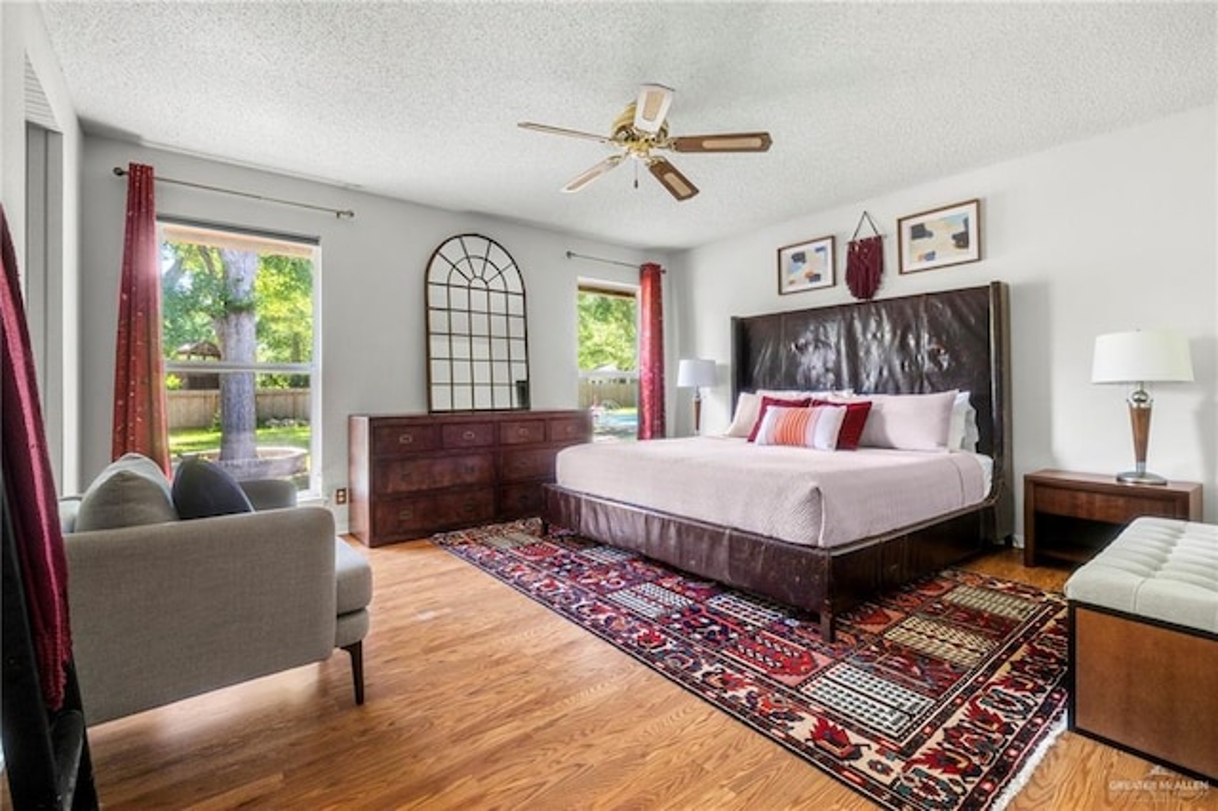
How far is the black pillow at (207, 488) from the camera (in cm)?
169.2
